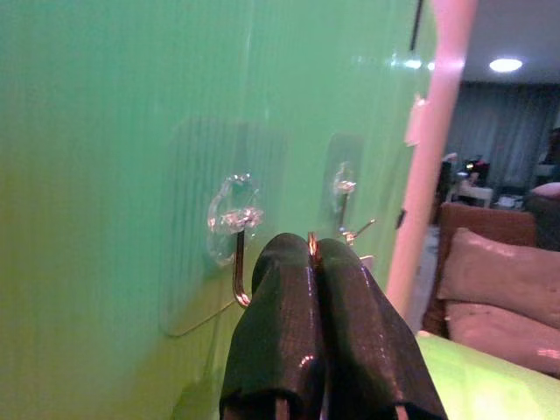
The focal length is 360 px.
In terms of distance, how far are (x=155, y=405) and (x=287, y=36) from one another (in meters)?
0.122

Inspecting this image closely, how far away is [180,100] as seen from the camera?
8.7 cm

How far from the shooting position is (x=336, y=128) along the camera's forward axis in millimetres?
175

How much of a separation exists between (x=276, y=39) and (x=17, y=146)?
8.3 centimetres

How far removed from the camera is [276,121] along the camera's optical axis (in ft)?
0.413

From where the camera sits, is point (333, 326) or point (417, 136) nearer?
point (333, 326)

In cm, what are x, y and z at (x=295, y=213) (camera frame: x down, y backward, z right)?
(0.2, -15.3, 0.6)

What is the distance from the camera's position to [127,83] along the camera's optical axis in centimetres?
7.3

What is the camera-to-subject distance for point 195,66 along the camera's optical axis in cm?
8.9

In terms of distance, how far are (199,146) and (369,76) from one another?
0.472 feet

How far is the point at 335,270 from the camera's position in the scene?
0.077 meters

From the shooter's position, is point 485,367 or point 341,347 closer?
point 341,347

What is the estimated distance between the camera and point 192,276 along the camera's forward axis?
10.4cm

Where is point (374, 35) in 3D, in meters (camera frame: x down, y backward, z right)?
(-0.097, -0.200, 0.052)

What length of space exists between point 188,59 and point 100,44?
0.075ft

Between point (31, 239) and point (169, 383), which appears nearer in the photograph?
point (31, 239)

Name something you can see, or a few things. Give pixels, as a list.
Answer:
- clear stick-on hook [239,261]

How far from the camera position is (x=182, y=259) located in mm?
99
